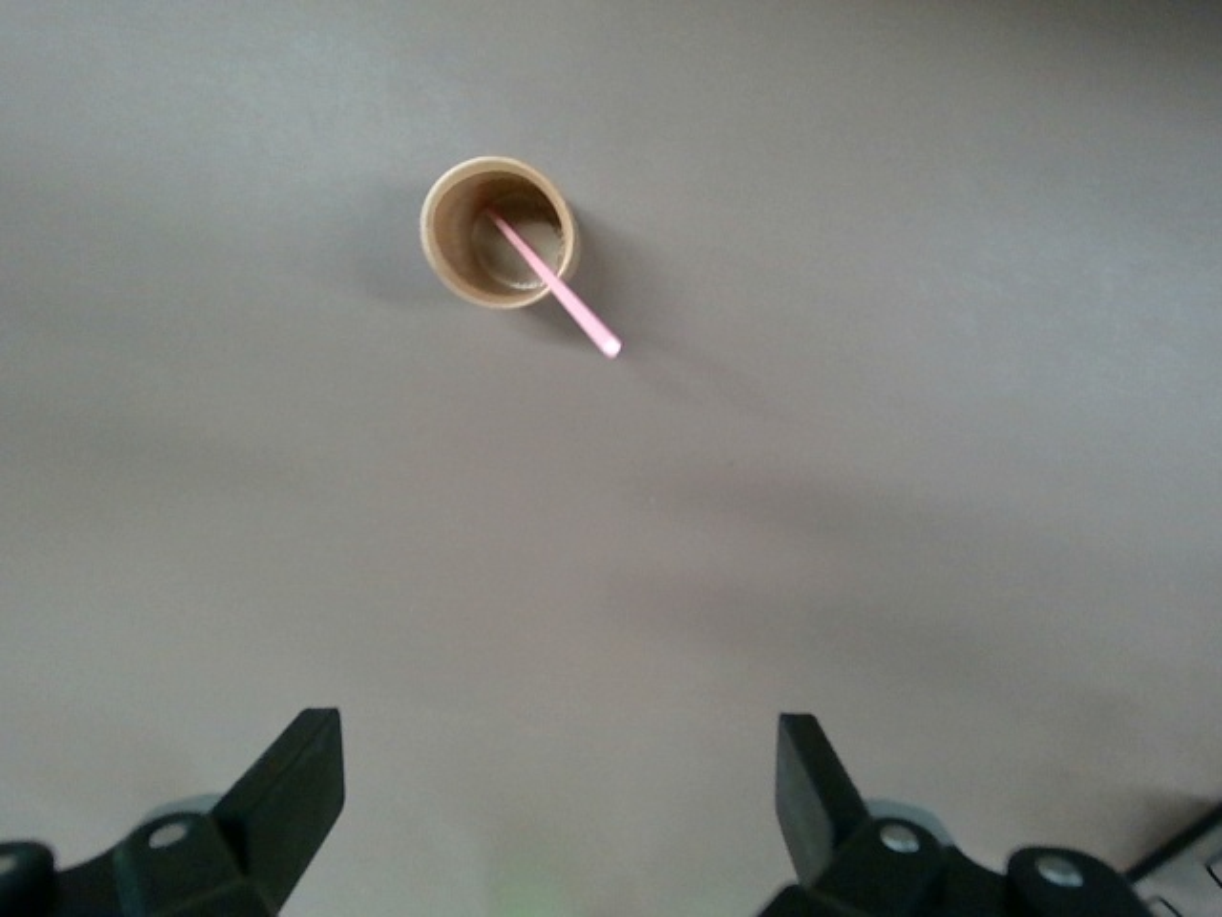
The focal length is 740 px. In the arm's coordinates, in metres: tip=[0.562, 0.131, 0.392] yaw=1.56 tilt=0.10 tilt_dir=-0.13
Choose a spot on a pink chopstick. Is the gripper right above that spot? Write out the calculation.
Pink chopstick: at (569, 300)
Where the gripper would land: (602, 428)
Offset right in the image ≈ -0.012 m
Offset up in the image ≈ 0.093 m
Image right, in the arm's axes = (cos(yaw), sin(yaw)) = (cos(1.56), sin(1.56)) = (0.011, 1.000)
Image up, in the arm's axes = (-sin(yaw), cos(yaw)) = (-1.000, 0.011)
Move = offset right × image right + offset up × image up = -0.012 × (0.011, 1.000) + 0.093 × (-1.000, 0.011) = (-0.093, -0.011) m
Goal = tip + move = (0.562, 0.131) + (-0.093, -0.011) = (0.469, 0.120) m
Length of the move = √((-0.093)² + (-0.011)²) = 0.094 m
Lined up (within 0.02 m)? 0.094 ≥ 0.02, so no
